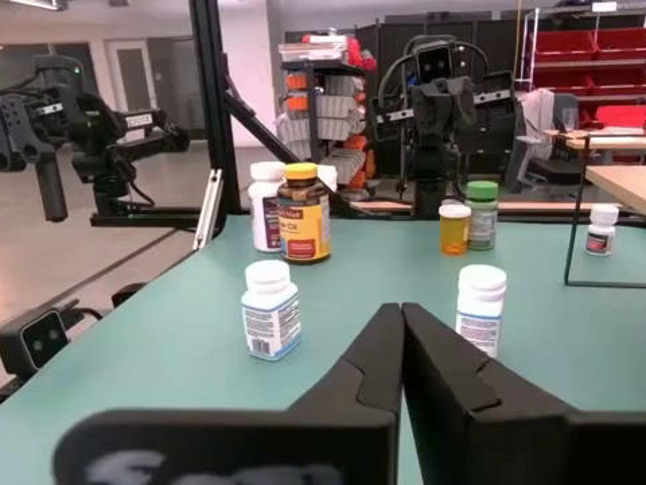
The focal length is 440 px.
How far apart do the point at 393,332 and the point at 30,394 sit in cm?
41.2

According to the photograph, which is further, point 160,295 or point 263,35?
point 263,35

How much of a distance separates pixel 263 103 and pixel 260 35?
0.651 meters

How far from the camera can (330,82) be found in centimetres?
279.3

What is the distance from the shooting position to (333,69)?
271.4 cm

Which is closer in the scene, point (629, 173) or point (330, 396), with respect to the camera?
point (330, 396)

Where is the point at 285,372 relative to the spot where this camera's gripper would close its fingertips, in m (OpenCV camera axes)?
(-0.051, 0.096, 0.282)

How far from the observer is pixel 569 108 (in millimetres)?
2983

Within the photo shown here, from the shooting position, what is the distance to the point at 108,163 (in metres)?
0.795

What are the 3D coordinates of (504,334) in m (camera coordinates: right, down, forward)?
(0.182, 0.092, 0.422)

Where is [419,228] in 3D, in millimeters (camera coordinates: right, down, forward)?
(164, -24, 728)

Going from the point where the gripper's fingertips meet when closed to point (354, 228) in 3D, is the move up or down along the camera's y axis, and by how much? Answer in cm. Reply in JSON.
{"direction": "up", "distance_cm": 4.3}

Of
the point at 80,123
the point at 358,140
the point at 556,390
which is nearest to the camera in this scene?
the point at 556,390

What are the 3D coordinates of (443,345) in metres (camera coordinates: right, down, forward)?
(0.022, 0.019, 0.078)

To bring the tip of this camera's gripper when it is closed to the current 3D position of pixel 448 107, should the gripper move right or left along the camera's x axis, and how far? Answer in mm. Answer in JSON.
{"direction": "right", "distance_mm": 138}

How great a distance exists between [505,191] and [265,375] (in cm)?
341.7

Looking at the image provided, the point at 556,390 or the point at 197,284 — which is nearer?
the point at 556,390

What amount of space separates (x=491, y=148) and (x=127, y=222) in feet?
10.533

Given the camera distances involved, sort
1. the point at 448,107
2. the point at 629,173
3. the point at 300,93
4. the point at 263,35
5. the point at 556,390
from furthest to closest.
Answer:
the point at 263,35
the point at 300,93
the point at 448,107
the point at 629,173
the point at 556,390

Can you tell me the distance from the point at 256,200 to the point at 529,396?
60.6cm

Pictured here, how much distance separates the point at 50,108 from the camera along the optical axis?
679 mm

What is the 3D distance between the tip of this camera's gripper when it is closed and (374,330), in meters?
0.023

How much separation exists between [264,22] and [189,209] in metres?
4.202

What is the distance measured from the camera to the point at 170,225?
0.815 m

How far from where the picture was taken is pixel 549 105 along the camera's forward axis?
307.8cm

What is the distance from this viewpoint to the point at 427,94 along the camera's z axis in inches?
20.63

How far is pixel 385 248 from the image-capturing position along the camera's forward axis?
2.140ft
